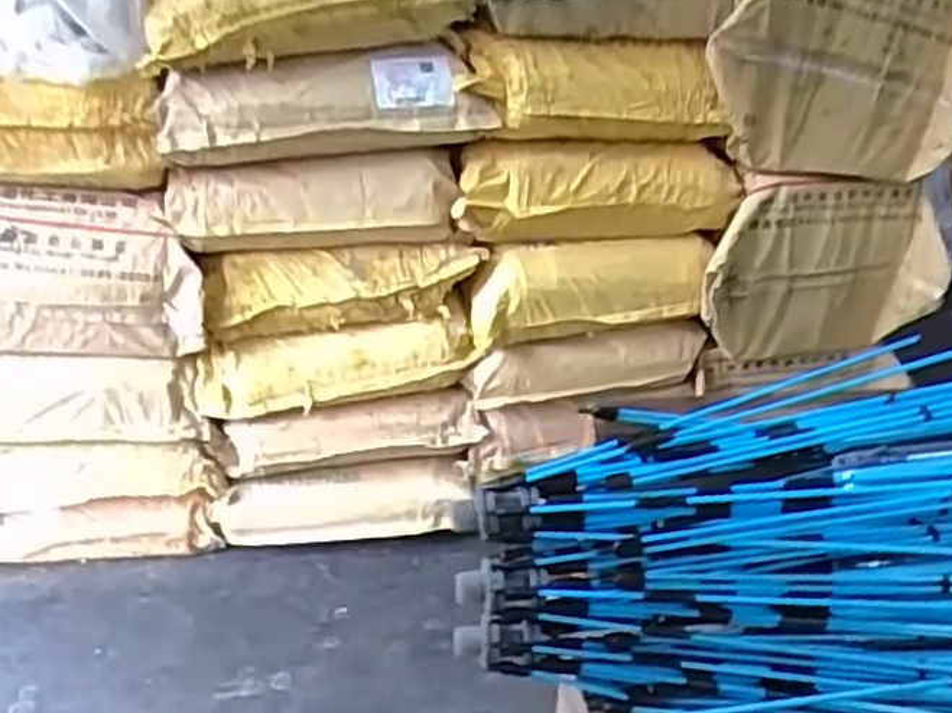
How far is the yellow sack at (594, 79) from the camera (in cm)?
139.0
